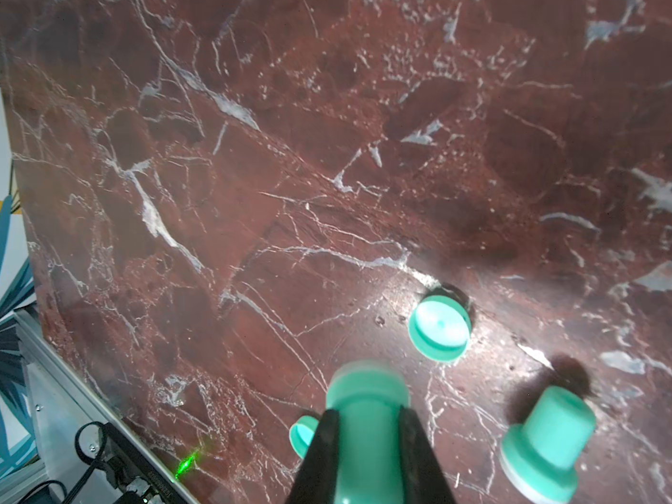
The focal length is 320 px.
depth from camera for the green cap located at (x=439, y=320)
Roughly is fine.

0.14 metres

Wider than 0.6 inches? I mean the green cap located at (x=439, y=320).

Yes

